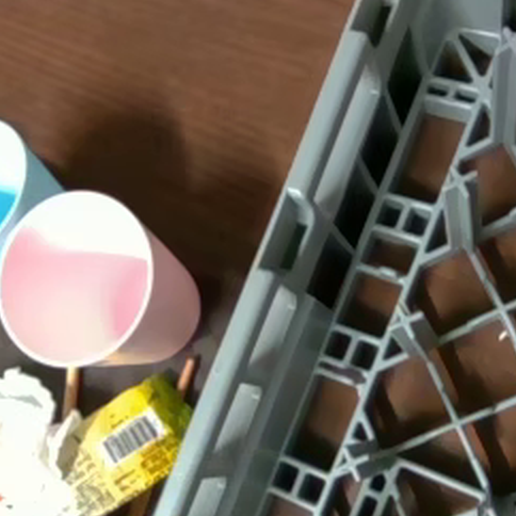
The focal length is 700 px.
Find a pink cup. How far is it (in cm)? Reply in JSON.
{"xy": [99, 303], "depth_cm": 34.2}
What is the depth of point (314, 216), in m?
0.268
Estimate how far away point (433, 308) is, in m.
0.325
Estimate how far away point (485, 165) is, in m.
0.325
